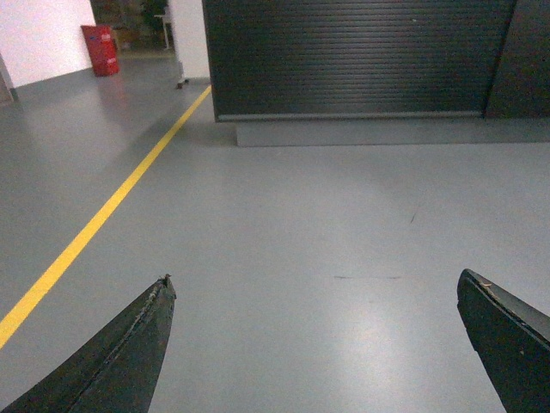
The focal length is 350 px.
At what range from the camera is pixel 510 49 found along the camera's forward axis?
4.630 ft

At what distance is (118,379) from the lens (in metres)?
0.07

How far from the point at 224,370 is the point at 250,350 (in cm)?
7.3

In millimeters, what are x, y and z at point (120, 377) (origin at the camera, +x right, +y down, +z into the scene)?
(-34, 35, 73)

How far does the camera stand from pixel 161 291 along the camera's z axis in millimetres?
92

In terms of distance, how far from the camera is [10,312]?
2.877 feet

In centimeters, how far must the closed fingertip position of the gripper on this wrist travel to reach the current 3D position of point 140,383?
4.9

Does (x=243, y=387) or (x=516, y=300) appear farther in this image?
(x=243, y=387)

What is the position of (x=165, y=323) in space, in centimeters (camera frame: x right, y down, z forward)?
(-3.2, 2.9, 9.3)

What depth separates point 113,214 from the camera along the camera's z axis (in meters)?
1.29

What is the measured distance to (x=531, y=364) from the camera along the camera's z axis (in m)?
0.07

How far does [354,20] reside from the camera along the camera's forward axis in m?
1.41

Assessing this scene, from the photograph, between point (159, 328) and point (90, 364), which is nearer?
point (90, 364)

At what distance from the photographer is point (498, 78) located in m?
1.48

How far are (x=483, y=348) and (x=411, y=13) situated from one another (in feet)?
5.34

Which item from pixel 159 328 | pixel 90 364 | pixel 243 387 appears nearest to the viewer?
pixel 90 364

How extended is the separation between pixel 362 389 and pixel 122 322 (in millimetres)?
699

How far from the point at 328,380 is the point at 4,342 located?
74.6 cm

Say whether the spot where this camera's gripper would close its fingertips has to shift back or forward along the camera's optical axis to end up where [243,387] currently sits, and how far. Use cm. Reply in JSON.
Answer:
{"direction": "forward", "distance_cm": 58.1}

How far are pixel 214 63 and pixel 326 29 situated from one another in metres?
0.49

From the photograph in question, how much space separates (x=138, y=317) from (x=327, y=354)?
2.408 ft

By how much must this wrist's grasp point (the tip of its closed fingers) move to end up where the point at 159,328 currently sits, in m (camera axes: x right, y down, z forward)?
(-0.041, 0.007, -0.011)

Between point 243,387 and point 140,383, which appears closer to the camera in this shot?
point 140,383

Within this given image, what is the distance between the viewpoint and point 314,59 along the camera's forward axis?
1485 mm

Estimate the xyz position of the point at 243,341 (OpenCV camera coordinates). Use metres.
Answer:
(-0.090, 0.287, 0.783)

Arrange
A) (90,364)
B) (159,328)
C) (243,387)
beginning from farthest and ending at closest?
1. (243,387)
2. (159,328)
3. (90,364)

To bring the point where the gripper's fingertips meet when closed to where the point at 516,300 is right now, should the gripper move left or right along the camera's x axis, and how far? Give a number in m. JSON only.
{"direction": "right", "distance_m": 0.047}
